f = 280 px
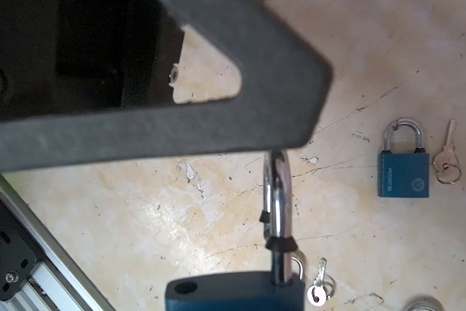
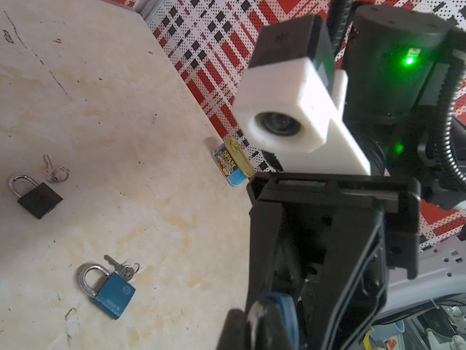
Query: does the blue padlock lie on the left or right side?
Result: left
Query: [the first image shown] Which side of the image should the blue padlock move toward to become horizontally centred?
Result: left
